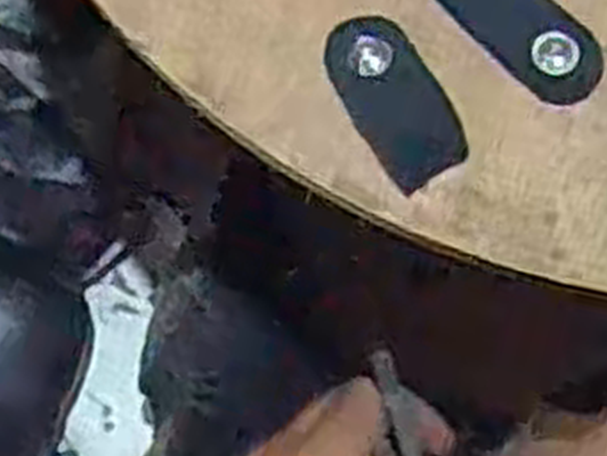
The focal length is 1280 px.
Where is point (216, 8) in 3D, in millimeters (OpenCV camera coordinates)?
(-27, -69, 403)

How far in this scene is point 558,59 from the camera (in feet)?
1.272

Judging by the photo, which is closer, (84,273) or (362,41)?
(362,41)

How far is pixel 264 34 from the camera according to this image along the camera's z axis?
40.0cm

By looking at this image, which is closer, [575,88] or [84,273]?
[575,88]

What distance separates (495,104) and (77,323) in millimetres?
362

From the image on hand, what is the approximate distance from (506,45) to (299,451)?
0.166 meters

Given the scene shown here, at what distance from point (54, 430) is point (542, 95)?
0.391 m

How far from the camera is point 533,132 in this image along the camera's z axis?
0.387 metres

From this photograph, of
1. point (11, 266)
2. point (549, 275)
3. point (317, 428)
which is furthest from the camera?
point (11, 266)

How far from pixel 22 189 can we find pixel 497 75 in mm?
334

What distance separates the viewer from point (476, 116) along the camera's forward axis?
0.389 metres

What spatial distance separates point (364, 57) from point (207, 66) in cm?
4.9

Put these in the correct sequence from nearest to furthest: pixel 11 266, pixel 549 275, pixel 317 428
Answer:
pixel 549 275 → pixel 317 428 → pixel 11 266

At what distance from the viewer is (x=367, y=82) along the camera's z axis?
0.390 meters

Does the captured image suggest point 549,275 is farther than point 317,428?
No

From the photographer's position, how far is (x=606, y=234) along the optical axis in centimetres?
37.6

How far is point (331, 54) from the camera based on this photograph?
0.395m

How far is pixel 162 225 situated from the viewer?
2.383 ft

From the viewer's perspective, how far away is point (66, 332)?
68.6 cm

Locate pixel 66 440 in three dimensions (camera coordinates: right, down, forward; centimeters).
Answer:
(-12.7, 11.5, 69.2)

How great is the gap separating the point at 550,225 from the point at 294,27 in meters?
0.101

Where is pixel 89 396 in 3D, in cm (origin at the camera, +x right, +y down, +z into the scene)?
(-11.6, 9.1, 69.8)
